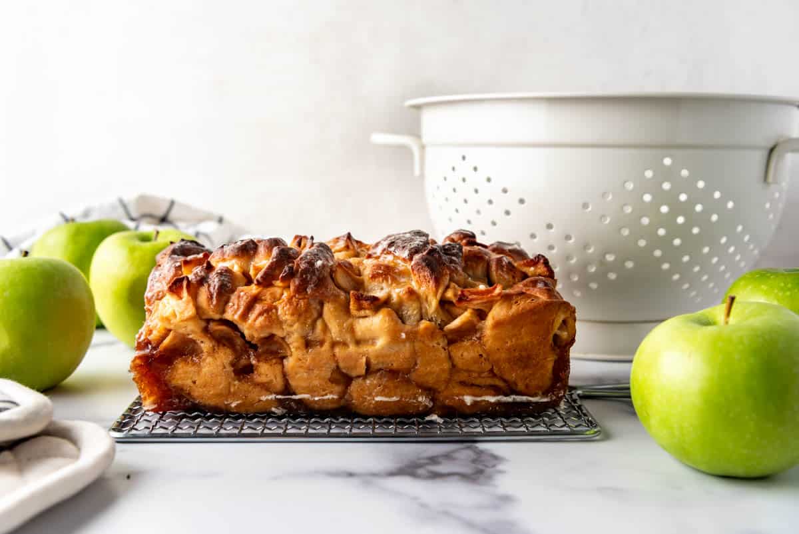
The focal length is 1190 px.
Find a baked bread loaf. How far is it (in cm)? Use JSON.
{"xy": [354, 326], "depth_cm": 60.6}
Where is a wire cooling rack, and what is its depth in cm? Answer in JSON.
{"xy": [353, 428], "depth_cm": 60.5}
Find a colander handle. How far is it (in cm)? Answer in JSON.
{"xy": [403, 143], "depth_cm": 79.3}
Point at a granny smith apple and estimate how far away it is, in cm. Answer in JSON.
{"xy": [126, 277], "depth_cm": 74.2}
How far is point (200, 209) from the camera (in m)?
0.92
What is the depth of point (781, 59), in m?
0.88
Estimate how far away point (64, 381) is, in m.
0.70
